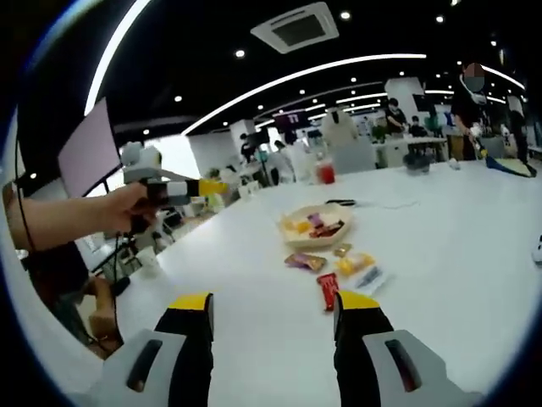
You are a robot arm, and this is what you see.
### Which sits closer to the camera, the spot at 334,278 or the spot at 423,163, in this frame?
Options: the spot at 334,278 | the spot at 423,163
the spot at 334,278

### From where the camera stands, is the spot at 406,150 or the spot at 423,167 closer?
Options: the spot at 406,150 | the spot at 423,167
the spot at 423,167

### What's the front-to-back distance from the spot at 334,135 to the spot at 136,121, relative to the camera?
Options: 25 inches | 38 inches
25 inches

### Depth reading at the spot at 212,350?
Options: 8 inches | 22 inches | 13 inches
8 inches

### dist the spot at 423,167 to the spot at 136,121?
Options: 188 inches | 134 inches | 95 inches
188 inches

